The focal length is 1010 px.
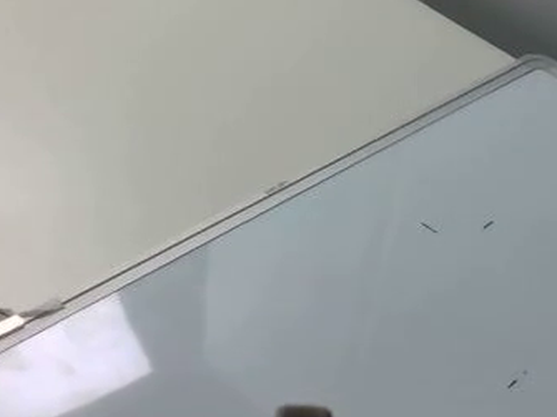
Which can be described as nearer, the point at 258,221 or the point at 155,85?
the point at 258,221

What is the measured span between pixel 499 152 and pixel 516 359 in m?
0.21

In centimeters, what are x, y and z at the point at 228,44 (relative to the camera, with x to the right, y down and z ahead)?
(-4.2, -13.8, 84.7)

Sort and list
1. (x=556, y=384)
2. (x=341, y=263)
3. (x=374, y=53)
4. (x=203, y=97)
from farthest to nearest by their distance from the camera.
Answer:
(x=374, y=53), (x=203, y=97), (x=341, y=263), (x=556, y=384)

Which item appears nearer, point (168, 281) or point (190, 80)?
point (168, 281)

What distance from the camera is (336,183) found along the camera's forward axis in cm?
70.8

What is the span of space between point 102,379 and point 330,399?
12.7 centimetres

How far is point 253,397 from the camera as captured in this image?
0.56 m

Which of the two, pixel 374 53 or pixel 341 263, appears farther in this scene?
pixel 374 53

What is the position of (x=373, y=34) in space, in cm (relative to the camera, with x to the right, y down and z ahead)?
(8.3, -15.2, 88.1)

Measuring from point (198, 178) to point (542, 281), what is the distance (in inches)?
9.61

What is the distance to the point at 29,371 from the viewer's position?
56.4 cm

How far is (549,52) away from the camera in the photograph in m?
0.90

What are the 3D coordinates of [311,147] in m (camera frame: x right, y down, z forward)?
(0.025, -0.046, 0.750)

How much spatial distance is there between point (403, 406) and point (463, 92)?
33.0cm

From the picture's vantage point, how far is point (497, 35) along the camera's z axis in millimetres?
945

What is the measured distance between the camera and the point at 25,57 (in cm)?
80.7

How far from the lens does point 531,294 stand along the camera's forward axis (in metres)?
0.64

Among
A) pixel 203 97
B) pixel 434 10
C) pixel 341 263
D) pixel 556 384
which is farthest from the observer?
pixel 434 10

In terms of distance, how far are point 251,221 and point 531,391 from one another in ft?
0.69

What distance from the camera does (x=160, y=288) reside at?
2.031ft

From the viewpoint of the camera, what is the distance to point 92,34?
2.758 ft

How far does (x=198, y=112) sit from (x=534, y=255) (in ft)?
0.90
